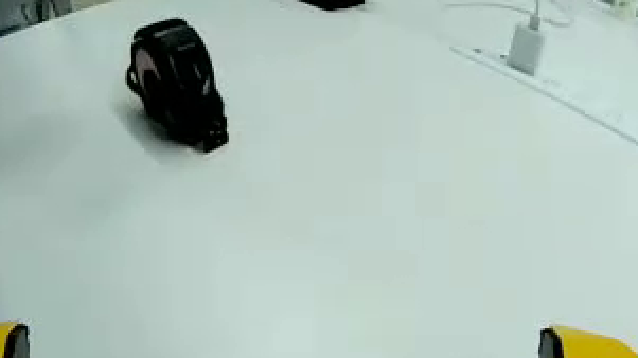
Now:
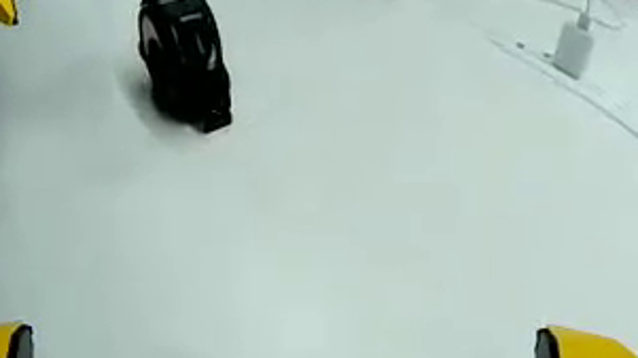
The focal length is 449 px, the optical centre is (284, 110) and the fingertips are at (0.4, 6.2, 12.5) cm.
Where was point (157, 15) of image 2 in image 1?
[154, 47]
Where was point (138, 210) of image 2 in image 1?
[137, 232]
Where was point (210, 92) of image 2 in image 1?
[206, 115]
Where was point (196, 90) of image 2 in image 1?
[191, 114]
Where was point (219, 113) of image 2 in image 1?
[216, 134]
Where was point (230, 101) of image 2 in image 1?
[226, 123]
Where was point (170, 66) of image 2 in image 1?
[167, 94]
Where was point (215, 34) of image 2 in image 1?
[207, 61]
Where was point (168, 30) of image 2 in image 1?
[166, 60]
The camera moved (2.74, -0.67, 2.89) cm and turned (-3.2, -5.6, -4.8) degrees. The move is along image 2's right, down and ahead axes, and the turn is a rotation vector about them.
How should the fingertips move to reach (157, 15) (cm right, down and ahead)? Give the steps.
Same point in image 1: (154, 47)
Lens distortion: small
Without the rotation = (154, 47) rotated by (3.2, 5.6, 4.8) degrees = (206, 14)
Disparity in x = 206 - 157 = 49 px
Pixels from centre = 206 - 284 = -78 px
Depth = (focal length * move right - pixels from centre * move ahead) / disparity = (449 * 2.74 - (-78) * 2.89) / 49 = (1230.26 - (-225.42)) / 49 = 1455.68 / 49 = 29.7 cm
Right of the camera ~ -8.8 cm
Down from the camera ~ -6.6 cm
Offset = (right, down, depth) - fingertips = (-8.8, -6.6, 29.7) - (0.4, 6.2, 12.5) = (-9.2, -12.8, 17.2) cm
Between the fingers? no
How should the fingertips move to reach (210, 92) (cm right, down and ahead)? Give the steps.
Same point in image 1: (206, 115)
Lens distortion: small
Without the rotation = (206, 115) rotated by (3.2, 5.6, 4.8) degrees = (251, 85)
Disparity in x = 251 - 210 = 41 px
Pixels from centre = 251 - 284 = -33 px
Depth = (focal length * move right - pixels from centre * move ahead) / disparity = (449 * 2.74 - (-33) * 2.89) / 41 = (1230.26 - (-95.37)) / 41 = 1325.63 / 41 = 32.3 cm
Right of the camera = (x - centre x) * depth / focal length = (210 - 284) * 32.3 / 449 = -5.3 cm
Down from the camera = (y - centre y) * depth / focal length = (92 - 110) * 32.3 / 449 = -1.3 cm
Offset = (right, down, depth) - fingertips = (-5.3, -1.3, 32.3) - (0.4, 6.2, 12.5) = (-5.7, -7.5, 19.8) cm
Between the fingers? no
